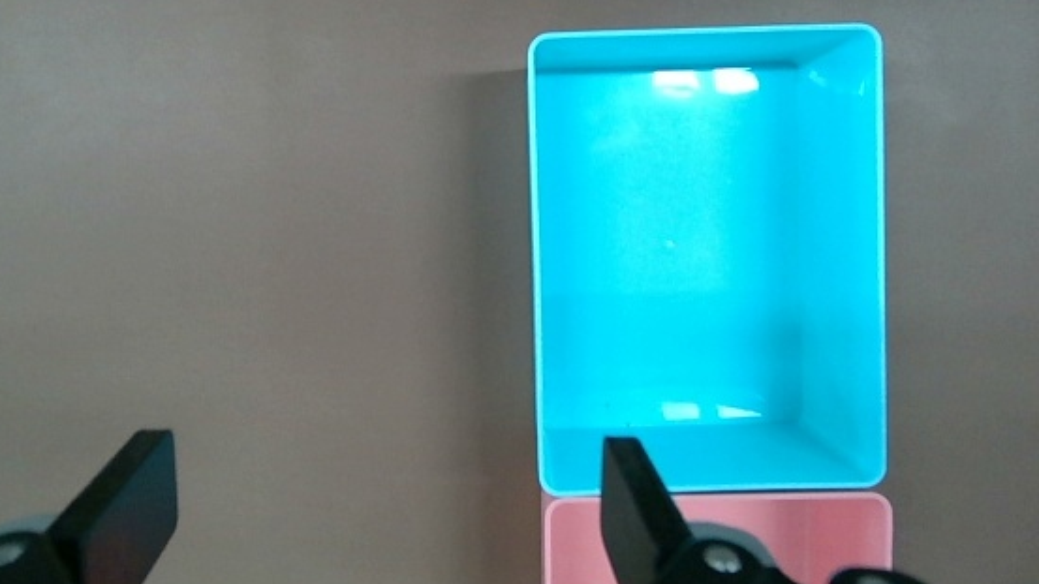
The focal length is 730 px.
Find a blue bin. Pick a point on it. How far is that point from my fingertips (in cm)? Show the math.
Where the fingertips would meet: pixel (394, 451), depth: about 16.4 cm
Blue bin: pixel (707, 164), depth: about 59.3 cm
Ahead = object depth - fingertip depth = 59.3 - 16.4 = 42.9 cm
Right of the fingertips: about 22.7 cm
Down from the fingertips: about -7.8 cm
Straight-line distance = sqrt(ahead^2 + right^2 + down^2) = sqrt(42.9^2 + 22.7^2 + (-7.8)^2) = 49.2 cm
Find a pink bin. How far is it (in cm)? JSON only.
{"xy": [816, 536], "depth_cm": 58.7}
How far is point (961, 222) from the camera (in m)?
0.59
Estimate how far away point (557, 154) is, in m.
0.59
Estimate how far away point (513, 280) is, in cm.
59.8
